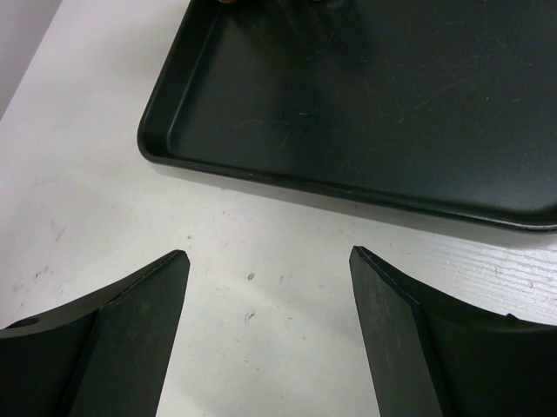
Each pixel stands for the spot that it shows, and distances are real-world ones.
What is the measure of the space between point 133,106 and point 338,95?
0.237m

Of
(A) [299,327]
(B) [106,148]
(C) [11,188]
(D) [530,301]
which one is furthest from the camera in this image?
(C) [11,188]

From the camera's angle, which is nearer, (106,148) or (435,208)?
(435,208)

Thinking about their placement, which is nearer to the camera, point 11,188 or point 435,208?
point 435,208

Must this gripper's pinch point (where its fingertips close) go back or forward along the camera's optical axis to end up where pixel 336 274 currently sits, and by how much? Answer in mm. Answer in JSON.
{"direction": "forward", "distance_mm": 71}

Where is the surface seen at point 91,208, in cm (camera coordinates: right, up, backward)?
(-19.7, 0.4, -35.5)

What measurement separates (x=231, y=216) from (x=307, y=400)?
140 millimetres

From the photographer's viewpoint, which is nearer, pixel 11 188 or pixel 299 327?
pixel 299 327

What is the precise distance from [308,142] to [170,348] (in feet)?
0.582

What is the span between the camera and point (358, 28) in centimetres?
26.6

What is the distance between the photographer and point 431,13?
9.48 inches

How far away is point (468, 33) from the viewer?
224mm

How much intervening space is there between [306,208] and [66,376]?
7.49 inches

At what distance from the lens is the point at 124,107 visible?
0.381 meters

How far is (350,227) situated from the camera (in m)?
0.224

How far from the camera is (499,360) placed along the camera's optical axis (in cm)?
4.9

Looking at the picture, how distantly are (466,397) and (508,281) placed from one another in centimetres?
14.5

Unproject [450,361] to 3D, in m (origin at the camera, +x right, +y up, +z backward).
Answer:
(0.031, -0.028, -0.062)

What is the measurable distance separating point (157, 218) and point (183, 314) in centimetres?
9.2

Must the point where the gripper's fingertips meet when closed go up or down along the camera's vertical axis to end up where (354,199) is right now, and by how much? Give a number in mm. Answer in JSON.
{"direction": "up", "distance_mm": 27}

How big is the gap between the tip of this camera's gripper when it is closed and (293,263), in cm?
8.9

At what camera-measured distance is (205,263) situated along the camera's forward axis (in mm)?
269

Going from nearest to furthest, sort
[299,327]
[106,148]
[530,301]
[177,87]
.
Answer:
[530,301] < [299,327] < [177,87] < [106,148]

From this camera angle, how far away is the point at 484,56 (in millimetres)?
215

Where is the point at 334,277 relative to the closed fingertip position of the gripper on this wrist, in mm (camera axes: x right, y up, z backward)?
(40, -23, -71)

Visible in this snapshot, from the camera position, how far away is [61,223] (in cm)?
37.2

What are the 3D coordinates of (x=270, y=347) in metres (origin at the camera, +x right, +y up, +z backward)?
(-0.006, -0.090, -0.225)
